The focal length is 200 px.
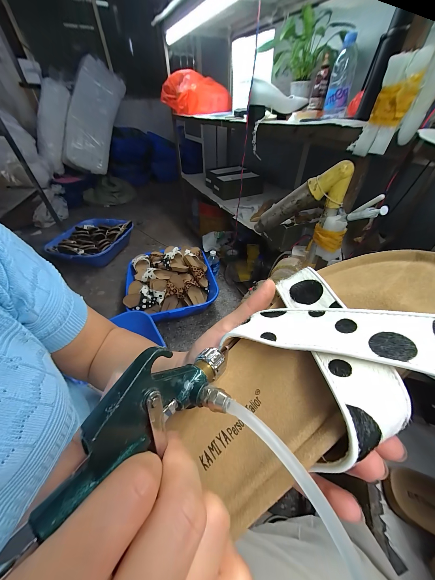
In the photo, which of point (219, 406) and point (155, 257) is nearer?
point (219, 406)

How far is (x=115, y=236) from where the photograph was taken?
1.611 metres

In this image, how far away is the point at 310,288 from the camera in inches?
6.11

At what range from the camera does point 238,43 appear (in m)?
0.996

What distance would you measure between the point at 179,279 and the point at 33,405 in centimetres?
101.9

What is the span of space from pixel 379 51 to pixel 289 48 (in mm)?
411

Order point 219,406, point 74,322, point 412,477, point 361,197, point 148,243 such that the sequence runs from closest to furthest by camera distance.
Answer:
point 219,406 → point 74,322 → point 412,477 → point 361,197 → point 148,243

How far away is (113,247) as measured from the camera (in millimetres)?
1569

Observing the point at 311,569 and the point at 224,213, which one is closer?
the point at 311,569

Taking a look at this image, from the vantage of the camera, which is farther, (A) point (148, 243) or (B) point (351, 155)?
(A) point (148, 243)

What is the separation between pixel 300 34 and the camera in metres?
0.715

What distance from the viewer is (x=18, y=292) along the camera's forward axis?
179 millimetres

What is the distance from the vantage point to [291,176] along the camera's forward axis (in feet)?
4.032

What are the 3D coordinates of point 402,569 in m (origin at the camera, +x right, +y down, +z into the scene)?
(0.250, 0.378, 0.268)

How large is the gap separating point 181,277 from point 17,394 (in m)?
1.030

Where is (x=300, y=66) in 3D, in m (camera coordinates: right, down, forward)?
(0.308, -0.835, 0.740)

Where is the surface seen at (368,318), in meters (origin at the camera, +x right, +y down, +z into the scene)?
(0.087, 0.017, 0.115)

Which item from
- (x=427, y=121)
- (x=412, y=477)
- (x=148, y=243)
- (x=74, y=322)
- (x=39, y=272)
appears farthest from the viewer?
(x=148, y=243)

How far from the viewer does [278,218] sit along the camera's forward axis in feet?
1.899

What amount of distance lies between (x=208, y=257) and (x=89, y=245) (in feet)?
3.100

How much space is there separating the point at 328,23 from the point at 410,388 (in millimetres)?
1150

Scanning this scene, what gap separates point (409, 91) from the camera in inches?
14.81

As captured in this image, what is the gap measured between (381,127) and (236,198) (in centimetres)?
85.9
